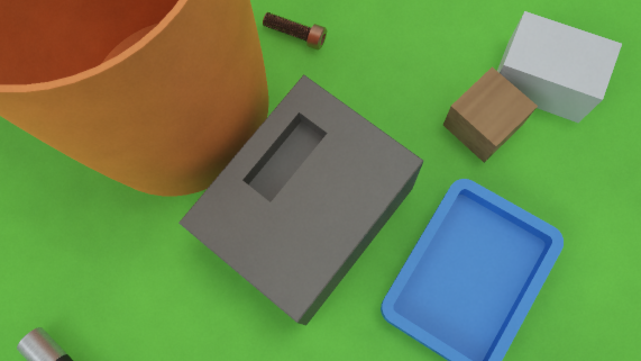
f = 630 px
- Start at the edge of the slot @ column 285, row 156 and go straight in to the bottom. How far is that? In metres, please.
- ~0.012 m.
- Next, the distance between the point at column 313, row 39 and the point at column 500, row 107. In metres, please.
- ~0.099 m.
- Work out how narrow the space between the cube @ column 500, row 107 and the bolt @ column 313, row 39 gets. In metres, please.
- ~0.074 m.
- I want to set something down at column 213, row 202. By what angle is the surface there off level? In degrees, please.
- ~0 degrees.
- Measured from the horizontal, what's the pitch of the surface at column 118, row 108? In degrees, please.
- ~90 degrees.
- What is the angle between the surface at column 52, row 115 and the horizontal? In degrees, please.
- ~90 degrees.
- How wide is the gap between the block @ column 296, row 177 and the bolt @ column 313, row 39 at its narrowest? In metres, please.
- ~0.034 m.
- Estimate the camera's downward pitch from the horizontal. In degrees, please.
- ~76 degrees.
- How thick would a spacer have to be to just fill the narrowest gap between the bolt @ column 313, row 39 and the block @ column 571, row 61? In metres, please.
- ~0.088 m.
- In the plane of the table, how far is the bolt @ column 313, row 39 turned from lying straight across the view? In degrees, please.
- ~23 degrees.
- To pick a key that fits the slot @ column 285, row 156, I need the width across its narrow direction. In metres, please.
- ~0.015 m.
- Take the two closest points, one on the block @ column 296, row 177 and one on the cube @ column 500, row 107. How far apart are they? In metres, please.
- ~0.034 m.
